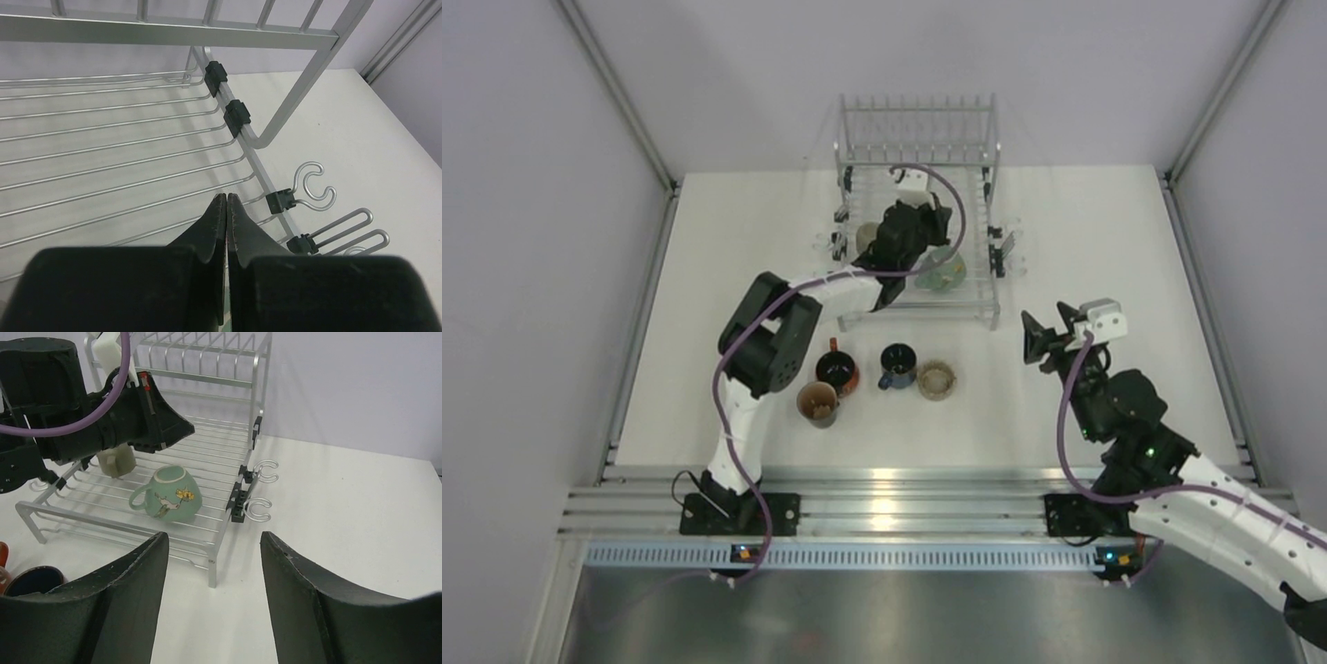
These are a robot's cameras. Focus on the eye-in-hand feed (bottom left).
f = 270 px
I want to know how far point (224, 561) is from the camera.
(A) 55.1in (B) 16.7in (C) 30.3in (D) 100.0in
B
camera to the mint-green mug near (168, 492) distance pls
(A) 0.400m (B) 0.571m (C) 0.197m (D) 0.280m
A
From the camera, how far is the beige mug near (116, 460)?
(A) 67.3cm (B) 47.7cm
B
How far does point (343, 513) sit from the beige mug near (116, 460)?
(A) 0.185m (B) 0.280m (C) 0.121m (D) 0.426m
D
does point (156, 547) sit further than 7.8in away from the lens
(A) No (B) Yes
A
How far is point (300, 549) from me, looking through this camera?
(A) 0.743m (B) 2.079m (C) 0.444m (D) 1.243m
C
